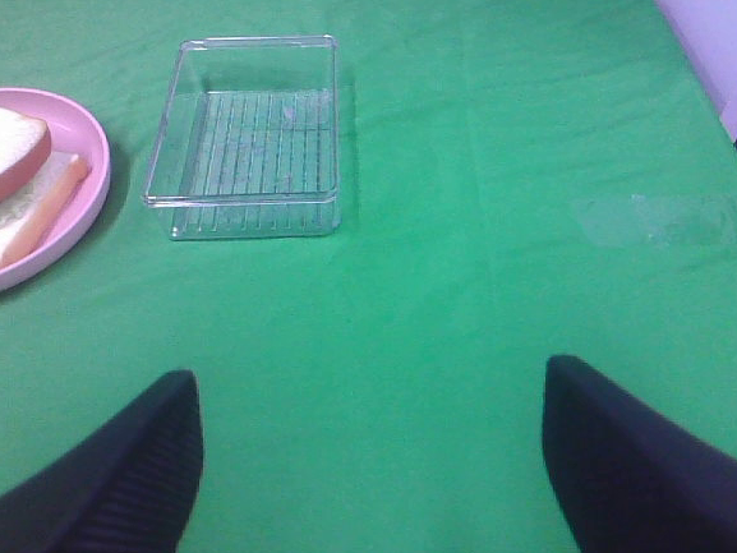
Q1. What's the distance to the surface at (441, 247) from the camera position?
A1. 46 centimeters

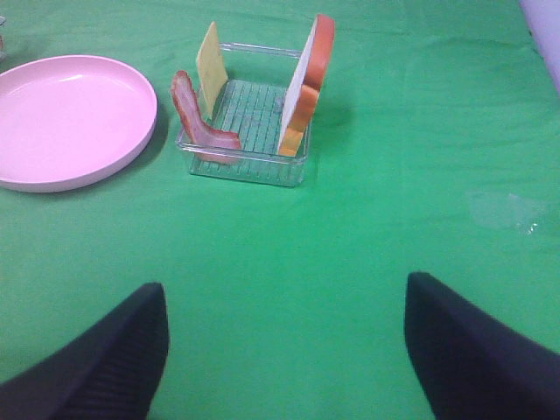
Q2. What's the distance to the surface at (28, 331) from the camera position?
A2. 35 centimeters

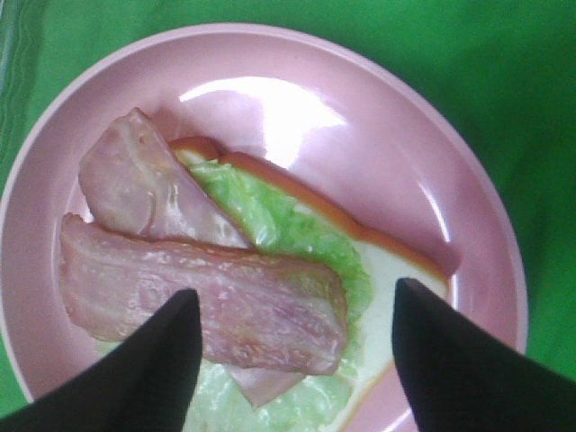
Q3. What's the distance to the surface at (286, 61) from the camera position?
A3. 17 centimeters

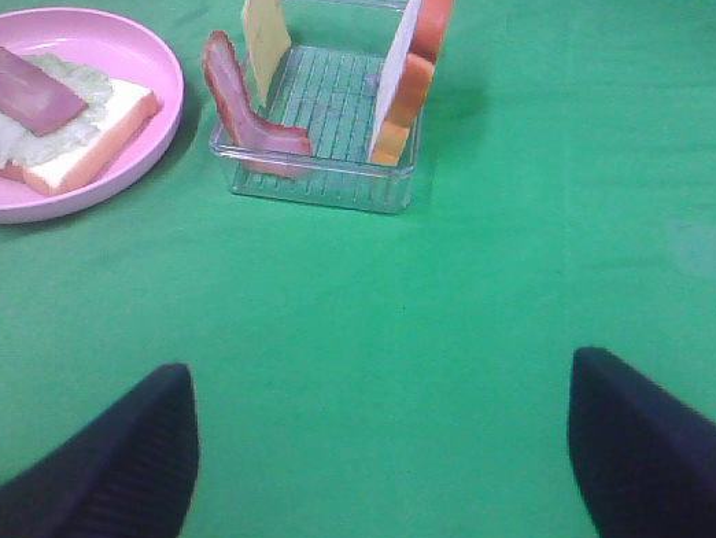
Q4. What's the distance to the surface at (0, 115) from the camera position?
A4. 47 centimeters

